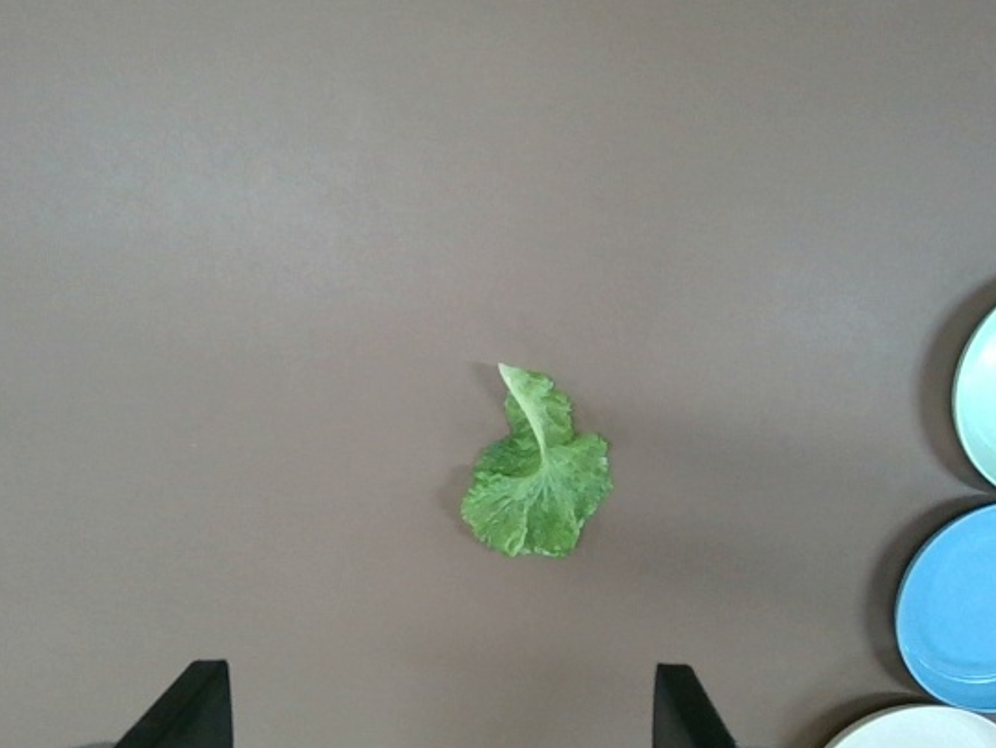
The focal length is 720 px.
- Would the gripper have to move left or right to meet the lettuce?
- Compared with the jaws, the lettuce is off to the right.
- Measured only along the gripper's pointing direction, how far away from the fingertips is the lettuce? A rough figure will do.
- Projected onto the approach axis, the distance from the fingertips to the lettuce comes to 43cm.
